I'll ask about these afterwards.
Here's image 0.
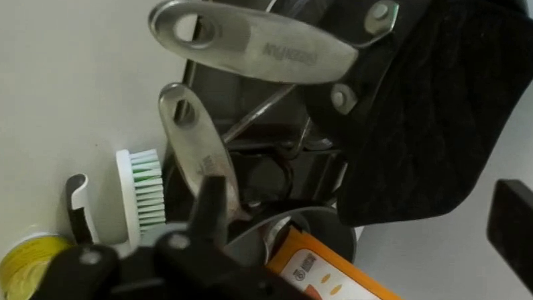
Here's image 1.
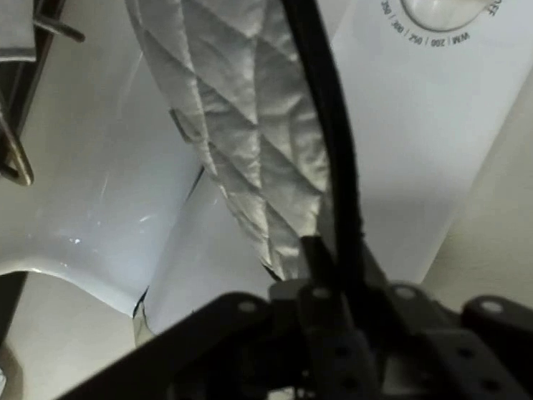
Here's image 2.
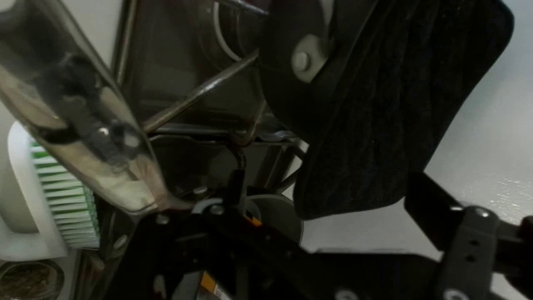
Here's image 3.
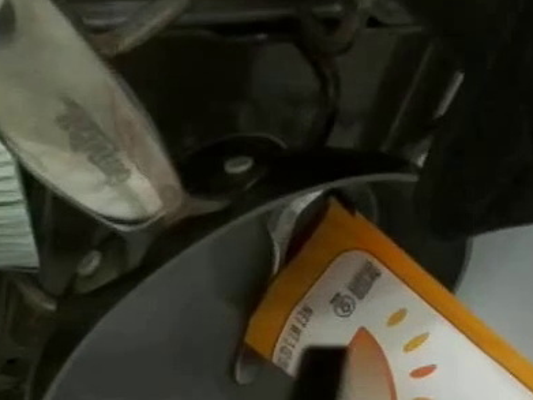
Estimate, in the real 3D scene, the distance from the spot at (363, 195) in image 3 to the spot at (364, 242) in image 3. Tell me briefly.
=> Roughly 2.3 cm in a straight line.
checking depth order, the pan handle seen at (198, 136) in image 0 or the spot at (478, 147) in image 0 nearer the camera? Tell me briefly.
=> I'd say the pan handle seen at (198, 136) in image 0.
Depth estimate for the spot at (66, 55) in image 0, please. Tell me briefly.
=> Close to 30.6 cm.
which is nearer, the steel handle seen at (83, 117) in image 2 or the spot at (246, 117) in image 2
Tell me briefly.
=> The steel handle seen at (83, 117) in image 2 is closest.
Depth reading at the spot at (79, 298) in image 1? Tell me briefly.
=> Looks like 44.5 cm.
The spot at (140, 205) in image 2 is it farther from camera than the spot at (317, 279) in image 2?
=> Yes
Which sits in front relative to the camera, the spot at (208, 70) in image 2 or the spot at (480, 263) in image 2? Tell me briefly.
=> Closer: the spot at (480, 263) in image 2
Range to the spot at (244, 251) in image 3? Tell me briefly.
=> That's 42.7 cm.
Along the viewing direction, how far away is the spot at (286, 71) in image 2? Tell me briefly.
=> Roughly 18.1 cm.
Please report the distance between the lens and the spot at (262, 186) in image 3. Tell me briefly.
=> Close to 35.6 cm.
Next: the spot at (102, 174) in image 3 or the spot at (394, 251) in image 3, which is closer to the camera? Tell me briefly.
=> Should be the spot at (102, 174) in image 3.
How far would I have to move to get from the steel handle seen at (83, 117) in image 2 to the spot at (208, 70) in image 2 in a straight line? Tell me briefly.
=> roughly 15.9 cm
